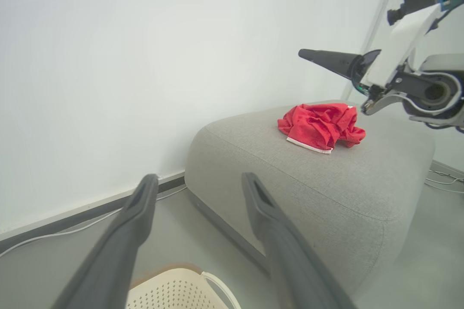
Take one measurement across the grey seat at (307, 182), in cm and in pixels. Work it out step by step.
True size ≈ 56.0 cm
Edges: (192, 142), (412, 220)
Size in the image = sqrt((412 - 192)^2 + (220 - 142)^2) = 233 px
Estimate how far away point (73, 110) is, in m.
0.52
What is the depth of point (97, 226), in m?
0.68
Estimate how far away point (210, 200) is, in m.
0.65
